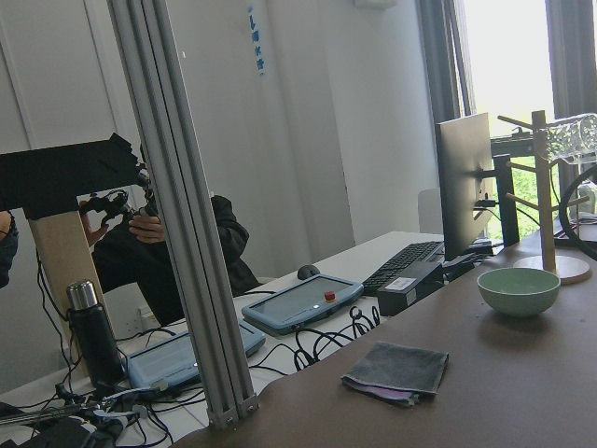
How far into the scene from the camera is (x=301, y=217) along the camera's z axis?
280.9cm

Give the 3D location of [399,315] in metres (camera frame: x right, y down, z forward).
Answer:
(0.195, 0.173, 0.840)

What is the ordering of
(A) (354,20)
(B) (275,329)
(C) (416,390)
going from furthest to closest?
(A) (354,20)
(B) (275,329)
(C) (416,390)

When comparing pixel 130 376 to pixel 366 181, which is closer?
pixel 130 376

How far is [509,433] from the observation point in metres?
0.495

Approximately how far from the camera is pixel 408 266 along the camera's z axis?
1.219 m

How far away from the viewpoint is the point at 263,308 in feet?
3.961

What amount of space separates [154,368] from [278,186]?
6.423 feet

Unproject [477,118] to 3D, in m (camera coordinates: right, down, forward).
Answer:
(0.485, -0.295, 1.181)

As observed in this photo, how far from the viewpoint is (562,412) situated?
20.19 inches

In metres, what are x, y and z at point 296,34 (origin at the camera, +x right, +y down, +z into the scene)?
(-0.016, -1.092, 2.462)

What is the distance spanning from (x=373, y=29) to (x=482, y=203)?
1.828 meters

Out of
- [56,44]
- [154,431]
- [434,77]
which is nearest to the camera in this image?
[154,431]

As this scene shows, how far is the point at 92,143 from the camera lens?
1068 mm

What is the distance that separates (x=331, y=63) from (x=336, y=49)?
3.81 inches

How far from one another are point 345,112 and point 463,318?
190.6 centimetres

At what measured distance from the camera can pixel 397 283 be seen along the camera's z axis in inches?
43.92

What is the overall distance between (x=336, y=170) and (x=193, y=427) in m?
1.930

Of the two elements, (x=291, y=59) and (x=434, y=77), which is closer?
(x=291, y=59)

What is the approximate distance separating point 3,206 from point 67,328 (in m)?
0.306

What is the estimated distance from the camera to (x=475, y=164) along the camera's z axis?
45.41 inches

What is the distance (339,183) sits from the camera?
2545mm

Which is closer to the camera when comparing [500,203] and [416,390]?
[416,390]
